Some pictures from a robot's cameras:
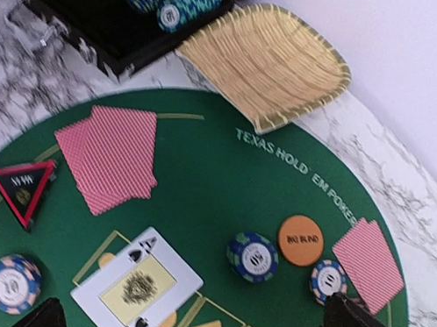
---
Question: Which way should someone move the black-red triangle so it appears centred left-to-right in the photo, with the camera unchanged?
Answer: right

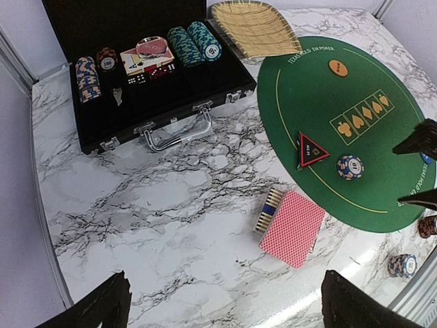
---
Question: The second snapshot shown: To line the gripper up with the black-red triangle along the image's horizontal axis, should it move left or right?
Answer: right

